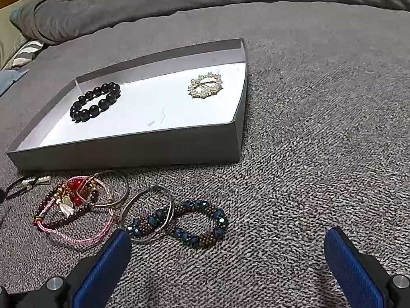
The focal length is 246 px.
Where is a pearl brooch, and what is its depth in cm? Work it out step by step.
Position in the image: (205, 86)
Edge pixels: (188, 92), (221, 79)
Size in the image = √((221 − 188)² + (92 − 79)²) = 35 px
True size ≈ 4.0 cm
Depth = focal length × true size / size in the image = 246 × 4.0 / 35 = 28.1 cm
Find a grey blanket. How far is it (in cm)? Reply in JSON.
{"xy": [348, 142], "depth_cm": 18.3}
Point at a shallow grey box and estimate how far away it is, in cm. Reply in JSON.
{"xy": [133, 154], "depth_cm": 19.1}
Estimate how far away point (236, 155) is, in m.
0.183
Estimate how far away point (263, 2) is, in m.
0.610
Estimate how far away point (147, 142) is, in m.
0.179
